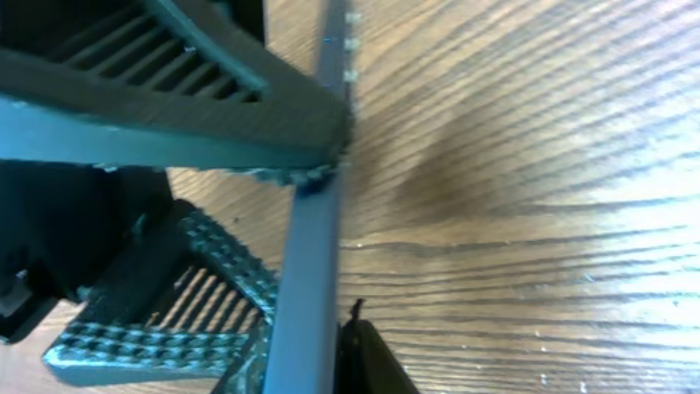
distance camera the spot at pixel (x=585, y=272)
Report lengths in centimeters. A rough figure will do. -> Somewhere near 17 centimeters.
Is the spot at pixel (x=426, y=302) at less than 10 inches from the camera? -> yes
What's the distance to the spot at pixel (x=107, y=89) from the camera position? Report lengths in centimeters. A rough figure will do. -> I'd estimate 7 centimeters.
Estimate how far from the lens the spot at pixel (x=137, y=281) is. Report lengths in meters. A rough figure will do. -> The camera is 0.14 meters from the spot at pixel (x=137, y=281).
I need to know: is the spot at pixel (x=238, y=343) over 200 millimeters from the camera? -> no
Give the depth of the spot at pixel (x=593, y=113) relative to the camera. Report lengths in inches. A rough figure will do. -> Its depth is about 7 inches.
